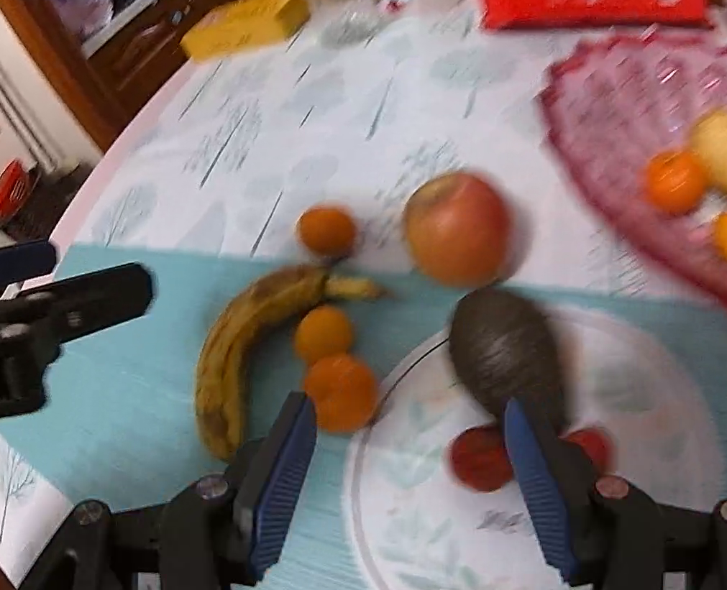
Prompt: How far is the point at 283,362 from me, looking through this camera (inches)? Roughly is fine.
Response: 11

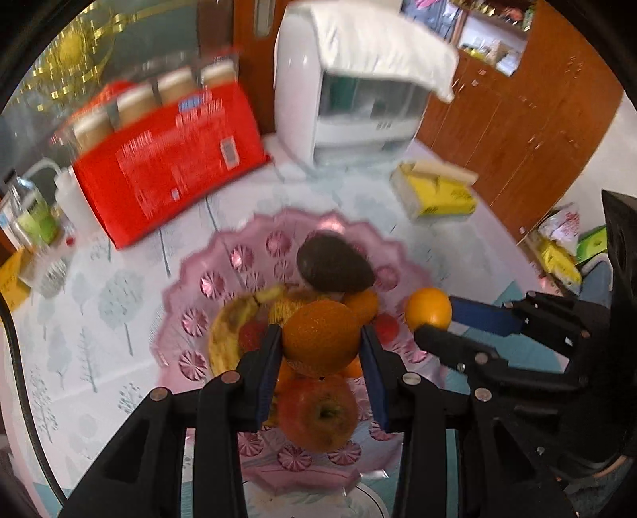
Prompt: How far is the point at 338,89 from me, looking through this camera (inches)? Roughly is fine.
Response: 10

